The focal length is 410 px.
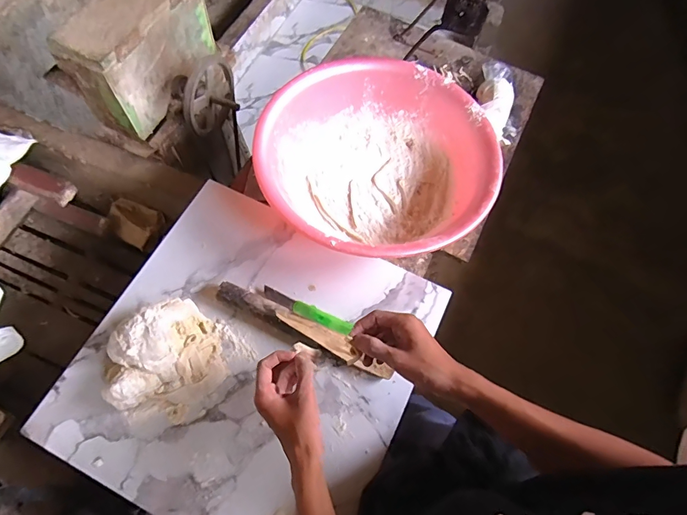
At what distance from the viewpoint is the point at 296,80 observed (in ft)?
2.43

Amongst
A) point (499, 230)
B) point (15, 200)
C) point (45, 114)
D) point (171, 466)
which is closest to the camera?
point (171, 466)

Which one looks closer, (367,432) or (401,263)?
(367,432)

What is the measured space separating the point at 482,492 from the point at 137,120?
0.99 m

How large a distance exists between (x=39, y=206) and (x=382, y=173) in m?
0.92

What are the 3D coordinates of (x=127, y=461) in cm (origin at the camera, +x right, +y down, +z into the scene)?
(-30.6, 29.0, 57.9)

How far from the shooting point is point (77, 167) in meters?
1.06

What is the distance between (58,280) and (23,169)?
0.30 metres

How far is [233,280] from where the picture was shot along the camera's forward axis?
690mm

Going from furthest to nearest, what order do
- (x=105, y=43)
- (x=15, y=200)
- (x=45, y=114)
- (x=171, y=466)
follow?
(x=45, y=114) > (x=15, y=200) > (x=105, y=43) > (x=171, y=466)

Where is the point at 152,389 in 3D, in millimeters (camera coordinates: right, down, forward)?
(-273, 189, 584)

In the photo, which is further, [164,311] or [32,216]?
[32,216]

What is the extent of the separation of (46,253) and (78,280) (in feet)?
0.43

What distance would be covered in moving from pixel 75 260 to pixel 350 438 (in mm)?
929

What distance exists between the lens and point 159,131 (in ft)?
3.35

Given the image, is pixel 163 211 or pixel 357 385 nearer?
pixel 357 385

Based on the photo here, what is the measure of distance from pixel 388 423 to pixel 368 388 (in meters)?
0.06

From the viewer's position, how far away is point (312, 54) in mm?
2024

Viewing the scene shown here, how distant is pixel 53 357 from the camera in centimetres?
100.0

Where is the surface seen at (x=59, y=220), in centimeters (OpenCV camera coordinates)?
(-76.7, -9.9, 109.9)

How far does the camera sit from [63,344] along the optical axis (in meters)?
1.01

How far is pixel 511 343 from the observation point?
1.80 meters

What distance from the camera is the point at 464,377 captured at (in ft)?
1.46
